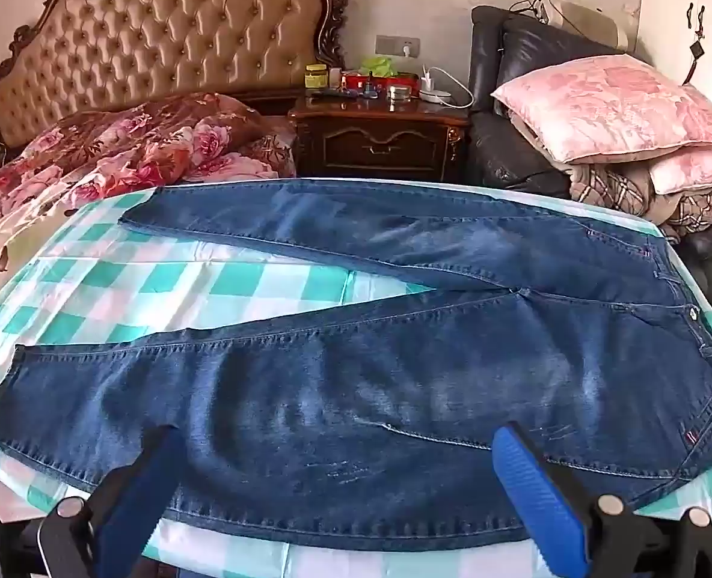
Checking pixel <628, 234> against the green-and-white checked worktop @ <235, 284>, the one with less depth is the green-and-white checked worktop @ <235, 284>.
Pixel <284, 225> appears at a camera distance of 489 mm.
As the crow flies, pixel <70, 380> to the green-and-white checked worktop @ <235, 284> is 223 mm.
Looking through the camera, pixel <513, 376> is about 307 mm away.
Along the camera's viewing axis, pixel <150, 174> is 794 mm out.
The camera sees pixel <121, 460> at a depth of 246 mm.
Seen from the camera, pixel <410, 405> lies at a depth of 288 mm.
